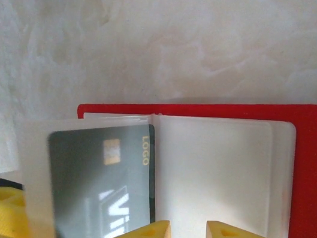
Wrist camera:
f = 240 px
Q: What's the distance from the claw tips to the holder seen at (307, 177) in millimetres?
A: 49 millimeters in a straight line.
